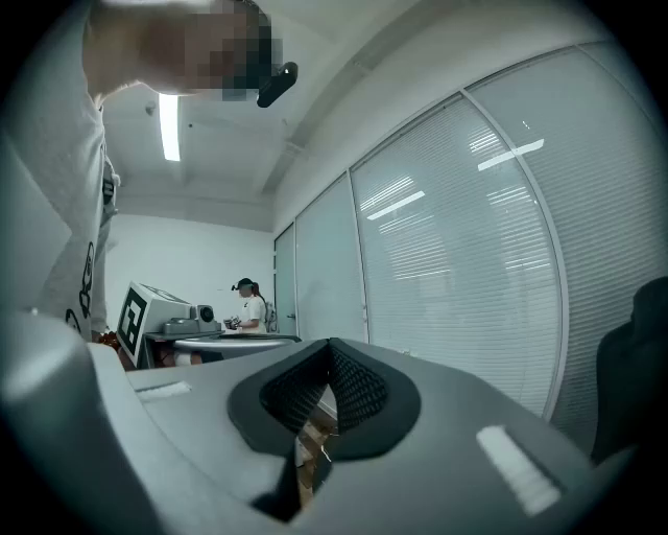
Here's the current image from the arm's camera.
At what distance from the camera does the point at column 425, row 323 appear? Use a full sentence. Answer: From where the picture was taken, the point at column 425, row 323 is about 905 millimetres away.
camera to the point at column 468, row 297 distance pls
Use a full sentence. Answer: From the lens, the point at column 468, row 297 is about 707 millimetres away.
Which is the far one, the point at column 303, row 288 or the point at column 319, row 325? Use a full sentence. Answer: Between the point at column 319, row 325 and the point at column 303, row 288, the one that lies farther from the camera is the point at column 303, row 288.
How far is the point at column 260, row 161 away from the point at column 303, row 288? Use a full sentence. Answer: Measured point to point, the point at column 260, row 161 and the point at column 303, row 288 are 2675 millimetres apart.
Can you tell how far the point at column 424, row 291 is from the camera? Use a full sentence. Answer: The photo places the point at column 424, row 291 at a depth of 934 millimetres.
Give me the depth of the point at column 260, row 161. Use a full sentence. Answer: The camera sees the point at column 260, row 161 at a depth of 2688 millimetres.
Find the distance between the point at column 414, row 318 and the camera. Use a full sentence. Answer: The camera's distance to the point at column 414, row 318 comes out to 970 millimetres.
